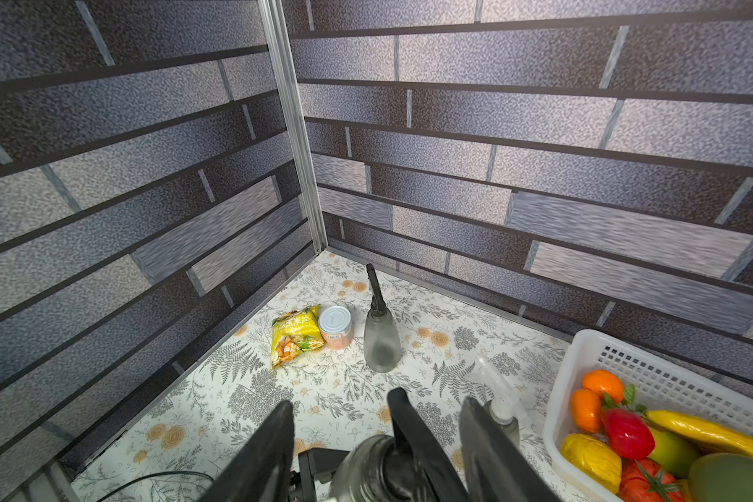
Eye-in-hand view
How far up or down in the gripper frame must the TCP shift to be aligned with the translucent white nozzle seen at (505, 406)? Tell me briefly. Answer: Shift 0.253 meters down.
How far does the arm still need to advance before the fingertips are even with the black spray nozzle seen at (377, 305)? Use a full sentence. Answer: In the gripper's forward direction, the gap from the tips to the black spray nozzle seen at (377, 305) measures 0.368 meters.
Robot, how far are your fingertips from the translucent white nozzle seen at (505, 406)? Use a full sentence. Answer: Measured from the fingertips, the translucent white nozzle seen at (505, 406) is 0.364 meters away.
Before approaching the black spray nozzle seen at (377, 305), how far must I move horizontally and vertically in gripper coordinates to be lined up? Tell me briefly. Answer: Move 0.002 meters to the right and 0.226 meters down.
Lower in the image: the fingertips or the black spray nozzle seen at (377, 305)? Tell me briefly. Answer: The fingertips are lower in the image.
